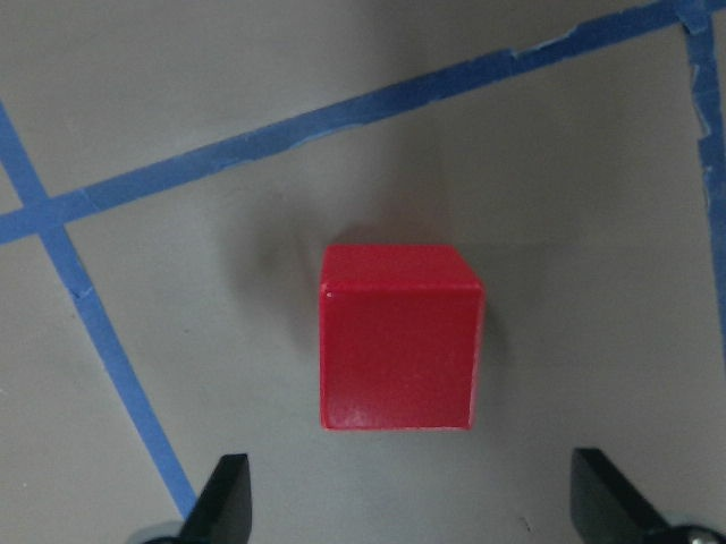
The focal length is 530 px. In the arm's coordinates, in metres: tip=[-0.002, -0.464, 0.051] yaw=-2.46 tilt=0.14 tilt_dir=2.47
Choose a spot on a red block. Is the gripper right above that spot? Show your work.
Red block: at (402, 306)
Going straight down, the gripper lands at: (393, 380)
Gap right in the picture ≈ -0.001 m
Gap up in the picture ≈ 0.047 m
Picture right, in the arm's axes = (cos(yaw), sin(yaw)) = (cos(-2.46), sin(-2.46)) = (-0.777, -0.630)
Picture up, in the arm's axes = (-sin(yaw), cos(yaw)) = (0.630, -0.777)
Move = gap right × picture right + gap up × picture up = -0.001 × (-0.777, -0.630) + 0.047 × (0.630, -0.777) = (0.030, -0.036) m
Goal = tip + move = (-0.002, -0.464) + (0.030, -0.036) = (0.028, -0.500) m
Distance to move = √(0.030² + (-0.036)²) = 0.047 m
Lined up (within 0.02 m)? 0.047 ≥ 0.02, so no
